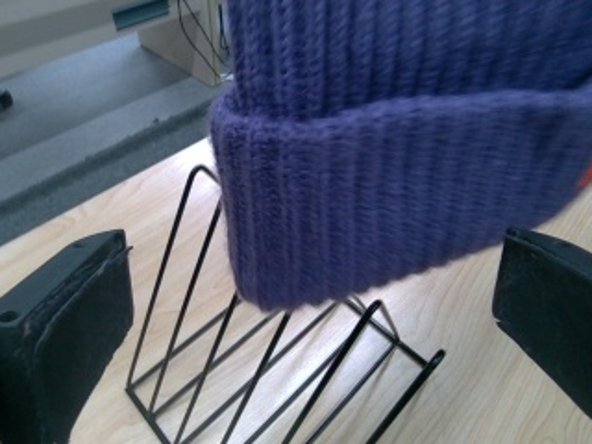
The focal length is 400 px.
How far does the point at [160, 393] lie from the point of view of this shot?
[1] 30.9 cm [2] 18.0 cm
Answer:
[1]
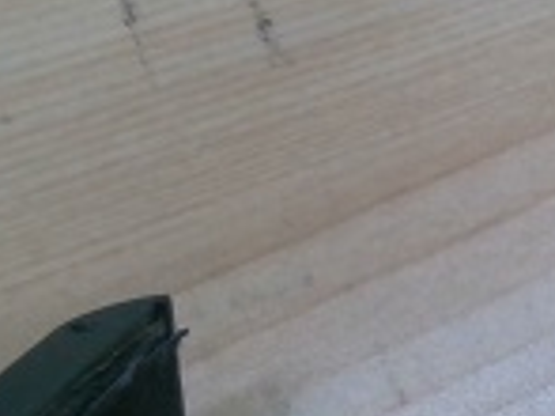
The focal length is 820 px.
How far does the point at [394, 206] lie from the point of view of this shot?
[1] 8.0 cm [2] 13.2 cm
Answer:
[2]
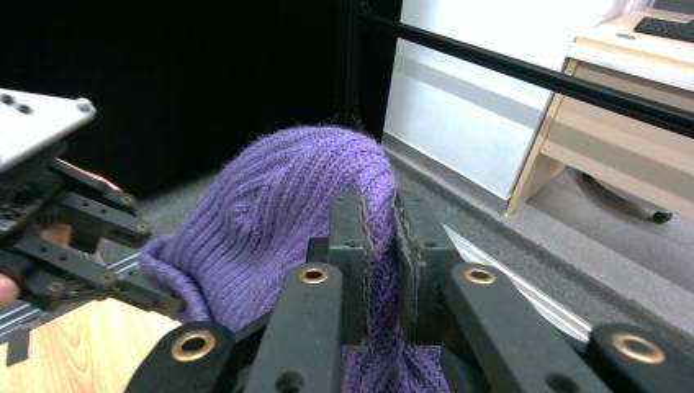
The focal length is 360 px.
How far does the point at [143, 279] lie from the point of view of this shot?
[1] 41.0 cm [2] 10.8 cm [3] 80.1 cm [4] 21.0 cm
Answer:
[4]
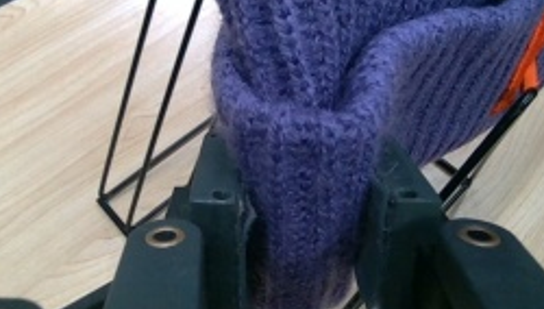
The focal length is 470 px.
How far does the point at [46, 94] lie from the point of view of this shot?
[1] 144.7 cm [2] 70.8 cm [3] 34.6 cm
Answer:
[3]
